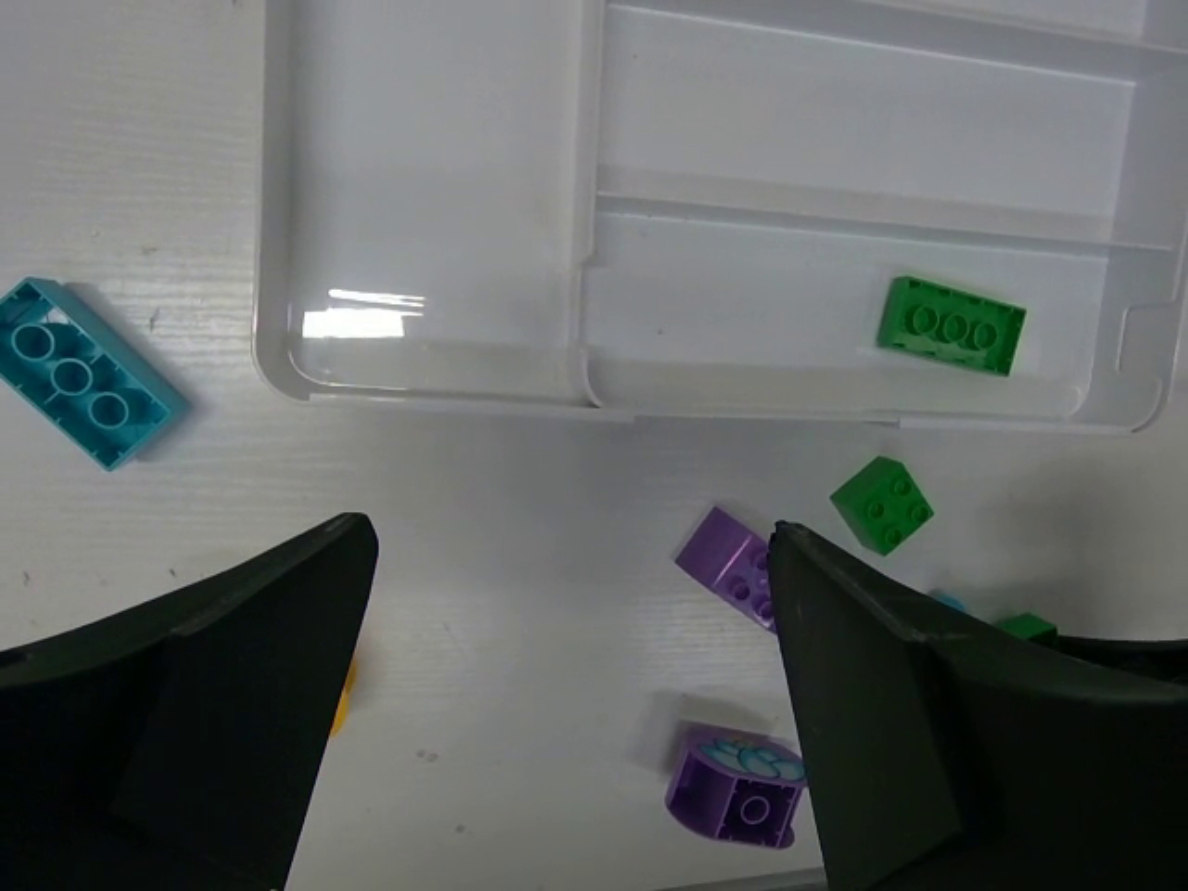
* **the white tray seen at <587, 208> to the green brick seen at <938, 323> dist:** 0.16m
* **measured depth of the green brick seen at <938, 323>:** 0.32m
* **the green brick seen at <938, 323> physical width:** 0.03m
